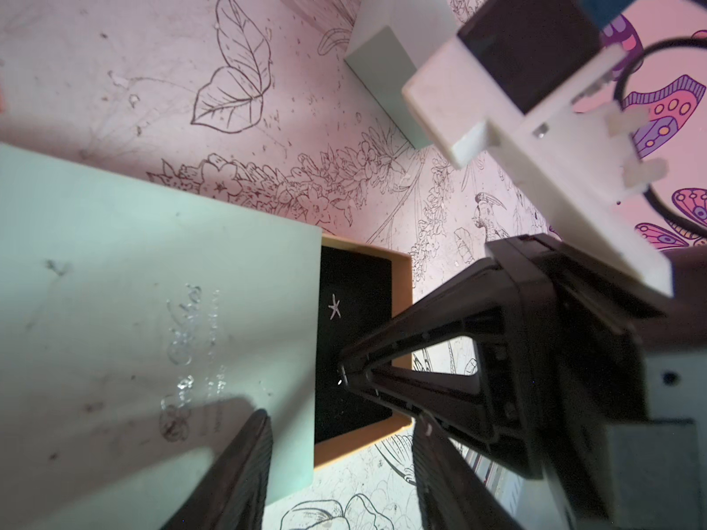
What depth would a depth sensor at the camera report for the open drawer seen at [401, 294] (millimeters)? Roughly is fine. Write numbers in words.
One hundred seventy-four millimetres

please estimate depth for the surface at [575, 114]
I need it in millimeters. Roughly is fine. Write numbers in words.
Ninety-three millimetres

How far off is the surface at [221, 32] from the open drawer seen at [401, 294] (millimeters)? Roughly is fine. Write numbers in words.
One hundred fifty-one millimetres

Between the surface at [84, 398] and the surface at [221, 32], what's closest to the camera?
The surface at [84, 398]

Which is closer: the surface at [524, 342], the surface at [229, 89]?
The surface at [524, 342]

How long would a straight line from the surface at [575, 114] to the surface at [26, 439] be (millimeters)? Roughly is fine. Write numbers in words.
One hundred sixty millimetres

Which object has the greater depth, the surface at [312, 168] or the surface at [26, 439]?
The surface at [312, 168]

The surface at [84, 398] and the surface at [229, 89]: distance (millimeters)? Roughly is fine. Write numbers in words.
One hundred twenty-four millimetres

